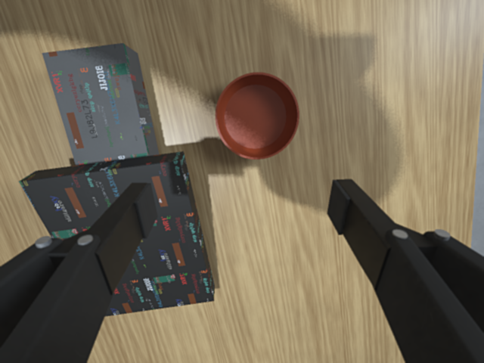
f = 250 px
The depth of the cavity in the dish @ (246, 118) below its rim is 17 millimetres.
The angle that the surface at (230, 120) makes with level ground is 0 deg.
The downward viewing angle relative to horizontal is 75 deg.
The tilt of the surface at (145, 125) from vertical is 0 deg.
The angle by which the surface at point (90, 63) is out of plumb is 90 deg.
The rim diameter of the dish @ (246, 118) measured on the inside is 70 millimetres.
